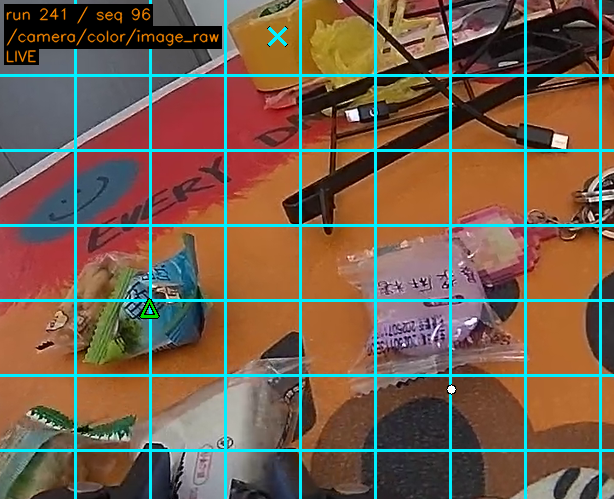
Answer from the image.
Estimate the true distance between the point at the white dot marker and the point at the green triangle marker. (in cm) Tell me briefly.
It's about 11.7 centimeters.
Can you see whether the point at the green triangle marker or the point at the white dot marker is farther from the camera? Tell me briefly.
The point at the green triangle marker sits farther back.
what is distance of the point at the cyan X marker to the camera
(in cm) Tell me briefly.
Maybe 40.5 centimeters.
